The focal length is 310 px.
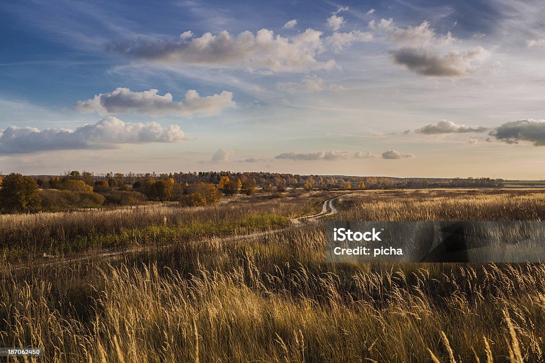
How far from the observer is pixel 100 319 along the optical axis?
5.55m

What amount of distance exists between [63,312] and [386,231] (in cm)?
1067

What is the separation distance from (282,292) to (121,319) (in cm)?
353

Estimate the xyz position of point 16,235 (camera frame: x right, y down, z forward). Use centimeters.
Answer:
(-1201, 255, 1455)

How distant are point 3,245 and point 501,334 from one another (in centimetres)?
1781

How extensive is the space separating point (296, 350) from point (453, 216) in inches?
668

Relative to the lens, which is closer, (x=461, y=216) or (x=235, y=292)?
(x=235, y=292)

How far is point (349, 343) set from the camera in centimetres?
387

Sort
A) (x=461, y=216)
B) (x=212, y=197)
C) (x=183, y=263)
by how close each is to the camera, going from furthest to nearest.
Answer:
1. (x=212, y=197)
2. (x=461, y=216)
3. (x=183, y=263)

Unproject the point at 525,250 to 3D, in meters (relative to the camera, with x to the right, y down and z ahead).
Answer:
(6.94, 1.90, 8.50)

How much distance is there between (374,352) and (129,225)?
17305 mm

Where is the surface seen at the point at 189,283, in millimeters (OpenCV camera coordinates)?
(-2087, 2547, 7762)

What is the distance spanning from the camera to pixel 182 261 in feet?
31.9

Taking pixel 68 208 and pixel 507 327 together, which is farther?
pixel 68 208

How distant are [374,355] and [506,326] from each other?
2316mm

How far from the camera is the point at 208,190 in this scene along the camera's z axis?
48.9 meters

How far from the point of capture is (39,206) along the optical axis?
129 feet

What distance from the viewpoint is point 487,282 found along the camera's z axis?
7176 mm

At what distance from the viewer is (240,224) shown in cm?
2072

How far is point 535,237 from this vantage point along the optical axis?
9578 mm

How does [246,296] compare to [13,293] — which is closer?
[246,296]

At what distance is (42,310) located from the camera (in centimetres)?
570

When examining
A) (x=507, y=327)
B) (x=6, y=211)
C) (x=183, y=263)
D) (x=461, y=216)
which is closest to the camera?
(x=507, y=327)
